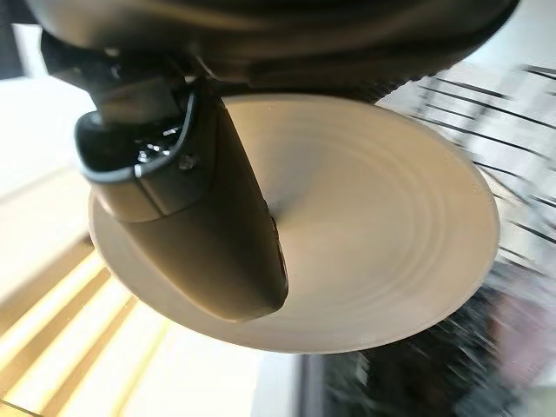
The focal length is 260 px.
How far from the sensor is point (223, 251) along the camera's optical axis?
6.8cm

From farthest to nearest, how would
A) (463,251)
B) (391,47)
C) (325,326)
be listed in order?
1. (325,326)
2. (463,251)
3. (391,47)

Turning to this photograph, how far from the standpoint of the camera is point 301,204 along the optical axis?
0.394ft

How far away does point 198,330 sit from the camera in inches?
7.26

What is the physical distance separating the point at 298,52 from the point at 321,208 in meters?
0.08

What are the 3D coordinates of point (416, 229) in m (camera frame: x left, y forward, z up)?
(-0.065, 0.123, -0.006)

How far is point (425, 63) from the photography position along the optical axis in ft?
0.19

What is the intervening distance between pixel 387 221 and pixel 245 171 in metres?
0.08

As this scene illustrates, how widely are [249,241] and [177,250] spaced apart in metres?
0.02

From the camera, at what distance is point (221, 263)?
7.0 centimetres

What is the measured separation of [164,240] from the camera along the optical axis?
62 millimetres

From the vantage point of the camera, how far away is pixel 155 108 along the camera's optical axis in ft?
0.17

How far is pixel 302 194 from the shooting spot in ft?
0.38

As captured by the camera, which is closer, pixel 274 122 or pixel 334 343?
pixel 274 122

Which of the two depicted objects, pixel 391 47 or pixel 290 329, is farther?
pixel 290 329

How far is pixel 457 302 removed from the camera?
0.14 metres

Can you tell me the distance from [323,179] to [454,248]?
7.3 cm

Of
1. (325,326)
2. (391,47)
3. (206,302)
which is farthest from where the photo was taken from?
(325,326)

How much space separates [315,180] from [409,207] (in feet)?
0.14

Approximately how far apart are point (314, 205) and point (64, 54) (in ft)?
0.31

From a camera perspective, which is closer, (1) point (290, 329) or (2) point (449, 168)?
(2) point (449, 168)

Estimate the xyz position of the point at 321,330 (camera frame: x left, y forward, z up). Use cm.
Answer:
(-3.1, 18.3, -7.9)

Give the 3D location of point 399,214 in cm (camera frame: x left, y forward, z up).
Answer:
(-5.5, 11.8, 0.2)
